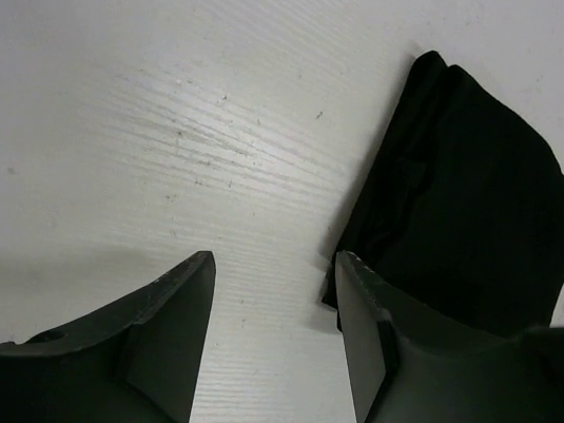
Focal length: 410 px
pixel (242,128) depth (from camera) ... 0.203m
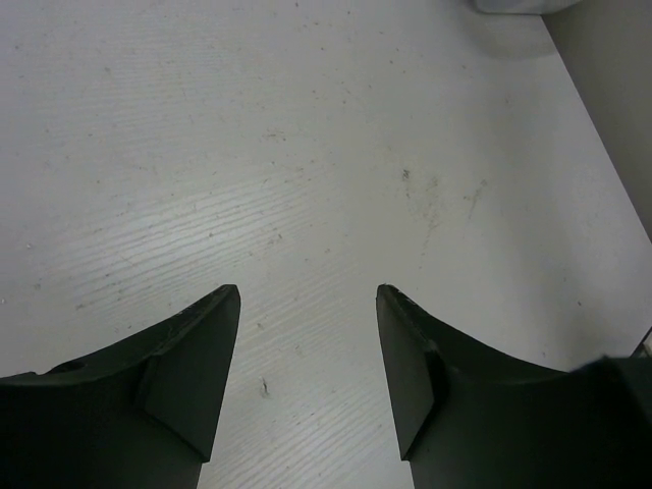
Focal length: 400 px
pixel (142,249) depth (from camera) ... 0.210m
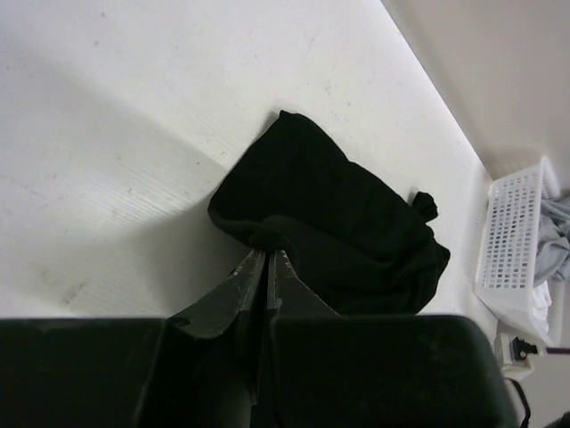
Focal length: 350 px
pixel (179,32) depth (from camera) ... 0.303m
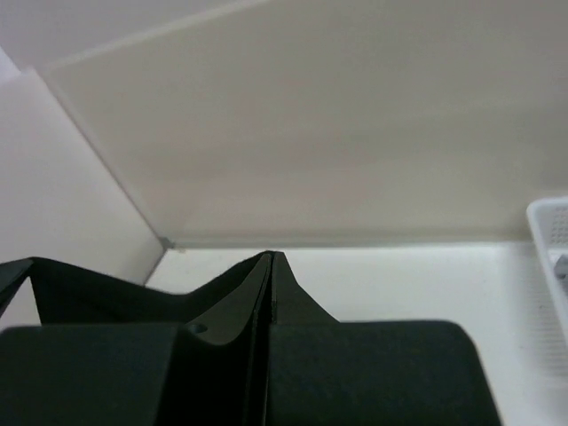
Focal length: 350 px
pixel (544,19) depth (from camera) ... 0.446m
